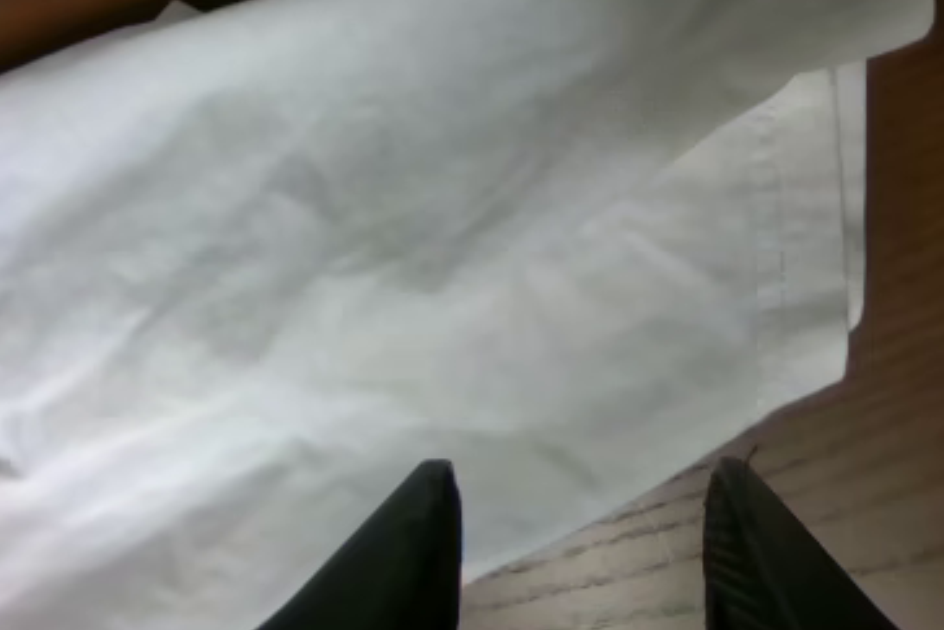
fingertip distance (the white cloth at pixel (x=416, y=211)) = 0.120 meters
